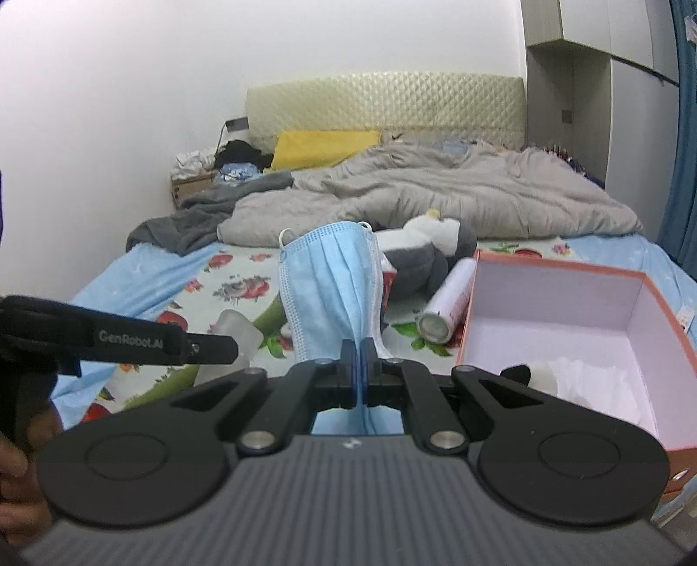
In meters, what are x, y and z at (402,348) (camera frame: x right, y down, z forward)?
(0.075, 0.117, 0.478)

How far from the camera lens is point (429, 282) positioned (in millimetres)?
564

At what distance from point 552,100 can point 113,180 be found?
2.686 meters

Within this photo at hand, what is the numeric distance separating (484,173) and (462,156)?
0.593 ft

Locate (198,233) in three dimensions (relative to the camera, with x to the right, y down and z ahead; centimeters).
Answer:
(-46.4, -11.3, 89.0)

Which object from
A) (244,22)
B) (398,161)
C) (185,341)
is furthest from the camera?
(244,22)

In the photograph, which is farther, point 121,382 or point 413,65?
point 413,65

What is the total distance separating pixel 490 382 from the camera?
0.087 metres

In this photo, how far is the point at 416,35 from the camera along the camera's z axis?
1.626 m

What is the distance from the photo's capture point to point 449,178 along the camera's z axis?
920 millimetres

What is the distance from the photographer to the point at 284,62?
178.2 centimetres

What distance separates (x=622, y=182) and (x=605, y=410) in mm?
1919

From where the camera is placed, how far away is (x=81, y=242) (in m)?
1.114

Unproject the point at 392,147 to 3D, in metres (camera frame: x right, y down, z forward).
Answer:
(0.141, -0.446, 1.102)

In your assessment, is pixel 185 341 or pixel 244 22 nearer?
pixel 185 341

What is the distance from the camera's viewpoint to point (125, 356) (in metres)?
0.096

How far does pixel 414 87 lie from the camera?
5.705 ft

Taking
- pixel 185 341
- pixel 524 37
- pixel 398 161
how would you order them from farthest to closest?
1. pixel 524 37
2. pixel 398 161
3. pixel 185 341

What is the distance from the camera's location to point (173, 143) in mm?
1726

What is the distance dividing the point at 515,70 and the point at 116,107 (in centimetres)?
240.6

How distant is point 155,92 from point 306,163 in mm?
1076

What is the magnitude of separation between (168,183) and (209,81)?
805 millimetres

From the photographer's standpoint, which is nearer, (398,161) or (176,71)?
(398,161)
